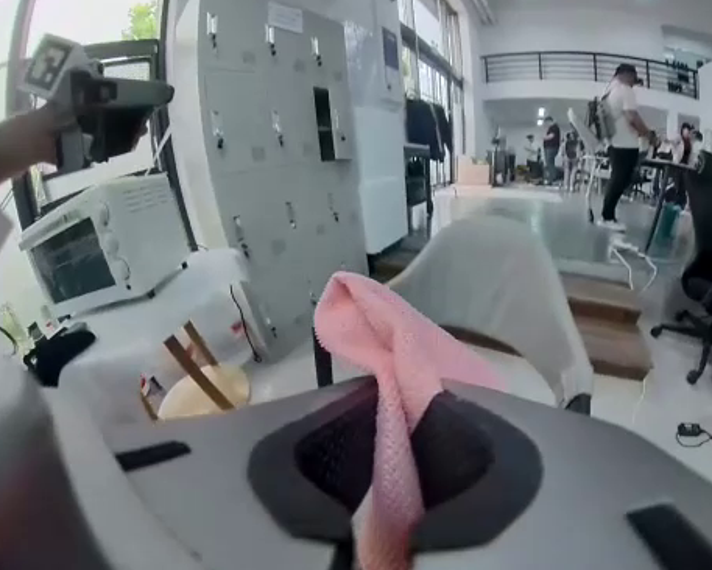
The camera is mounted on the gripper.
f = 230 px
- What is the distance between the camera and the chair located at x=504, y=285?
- Approx. 16.8 inches
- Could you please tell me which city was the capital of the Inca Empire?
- Cusco was the capital of the Inca Empire.
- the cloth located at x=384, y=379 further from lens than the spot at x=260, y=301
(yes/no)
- No
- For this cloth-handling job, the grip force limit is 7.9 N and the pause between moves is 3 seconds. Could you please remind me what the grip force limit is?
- 7.9 N
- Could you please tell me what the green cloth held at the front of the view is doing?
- The cloth held at the front is actually pink rather than green, and it is hanging bunched up in the gripper.
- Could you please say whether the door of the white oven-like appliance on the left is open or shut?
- The door of the white appliance is shut.
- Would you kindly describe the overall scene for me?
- This is a bright, spacious indoor room with large windows, a bank of grey lockers and a white appliance like a microwave or toaster oven on a covered table. A piece of fabric is held in the foreground near a chair. Several people are standing in the background, below a railed balcony.
